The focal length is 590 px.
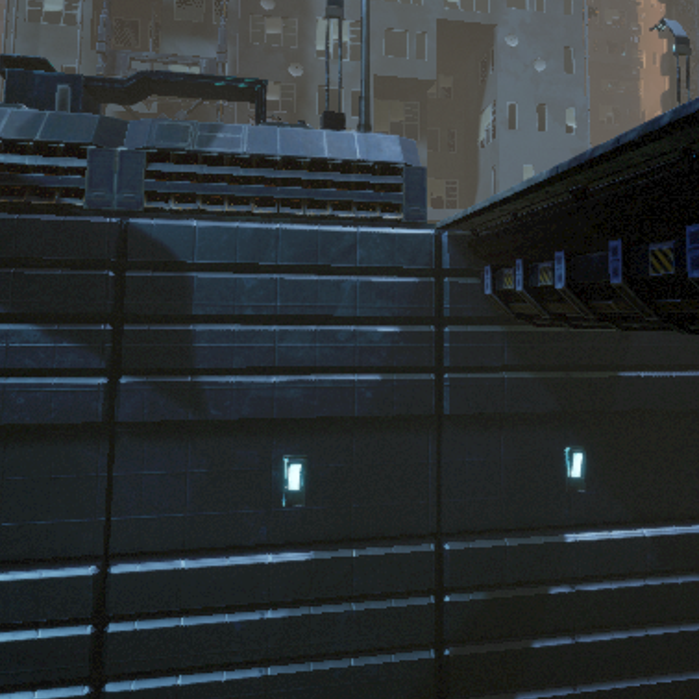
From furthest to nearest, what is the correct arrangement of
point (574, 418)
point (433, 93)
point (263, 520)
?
point (433, 93)
point (574, 418)
point (263, 520)

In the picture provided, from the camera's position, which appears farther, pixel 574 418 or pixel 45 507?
pixel 574 418

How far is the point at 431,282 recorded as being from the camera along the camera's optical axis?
1149cm

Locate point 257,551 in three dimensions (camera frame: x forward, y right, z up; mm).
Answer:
(11563, -1631, -3551)

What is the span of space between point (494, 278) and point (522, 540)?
521 centimetres

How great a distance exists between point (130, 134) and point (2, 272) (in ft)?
11.4

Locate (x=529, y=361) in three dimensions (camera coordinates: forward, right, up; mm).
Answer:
(11926, 3635, -166)

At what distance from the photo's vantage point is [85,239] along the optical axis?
10.4 meters

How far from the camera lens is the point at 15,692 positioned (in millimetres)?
10932

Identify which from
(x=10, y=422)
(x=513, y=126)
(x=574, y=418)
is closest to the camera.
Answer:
(x=10, y=422)

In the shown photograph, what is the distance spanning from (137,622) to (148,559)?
3.21 feet

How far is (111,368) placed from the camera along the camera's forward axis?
10.9 metres

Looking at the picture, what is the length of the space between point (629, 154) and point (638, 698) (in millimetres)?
11289

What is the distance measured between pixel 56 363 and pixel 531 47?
1006 inches

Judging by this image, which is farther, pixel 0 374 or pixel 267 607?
pixel 267 607

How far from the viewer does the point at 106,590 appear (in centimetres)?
1103

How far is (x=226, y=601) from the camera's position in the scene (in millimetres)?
11290

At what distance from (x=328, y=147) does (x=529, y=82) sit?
19.3 meters

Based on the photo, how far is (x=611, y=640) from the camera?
41.2 ft

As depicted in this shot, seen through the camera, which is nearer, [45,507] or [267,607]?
[45,507]

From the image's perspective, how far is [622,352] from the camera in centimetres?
1224

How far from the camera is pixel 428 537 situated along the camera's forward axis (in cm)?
1225

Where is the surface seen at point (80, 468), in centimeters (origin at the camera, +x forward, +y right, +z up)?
(1093, -465, -196)
